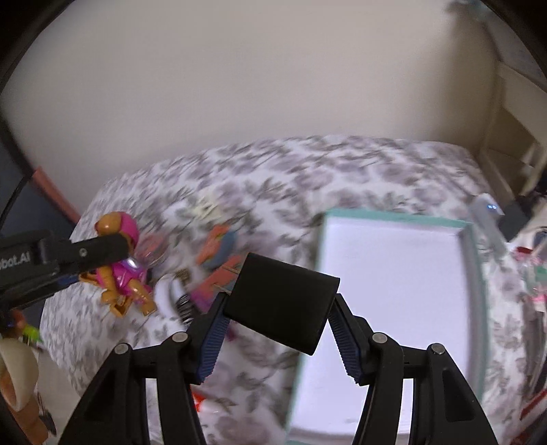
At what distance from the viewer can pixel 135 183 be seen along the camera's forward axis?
527 millimetres

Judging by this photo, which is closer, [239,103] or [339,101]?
[339,101]

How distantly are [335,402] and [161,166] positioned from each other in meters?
0.67

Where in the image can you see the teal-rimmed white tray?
(475, 274)

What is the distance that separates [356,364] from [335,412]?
0.571 feet

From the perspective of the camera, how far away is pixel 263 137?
0.47m

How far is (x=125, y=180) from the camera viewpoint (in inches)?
22.29

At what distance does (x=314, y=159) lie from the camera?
15.09 inches

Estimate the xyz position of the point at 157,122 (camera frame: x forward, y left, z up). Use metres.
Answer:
(0.458, 0.341, 0.338)

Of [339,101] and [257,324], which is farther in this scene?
[339,101]

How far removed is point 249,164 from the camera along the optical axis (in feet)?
1.37

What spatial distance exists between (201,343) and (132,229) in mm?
104

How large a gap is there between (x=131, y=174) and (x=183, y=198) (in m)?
0.38

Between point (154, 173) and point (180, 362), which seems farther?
point (154, 173)

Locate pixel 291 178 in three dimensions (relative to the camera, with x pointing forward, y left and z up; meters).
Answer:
(0.366, -0.025, 0.113)

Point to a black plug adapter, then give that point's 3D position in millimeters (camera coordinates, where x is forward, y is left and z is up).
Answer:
(282, 301), at (99, -2, -29)

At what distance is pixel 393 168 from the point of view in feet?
1.09

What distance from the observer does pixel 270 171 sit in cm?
38.7

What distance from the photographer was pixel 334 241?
278 mm
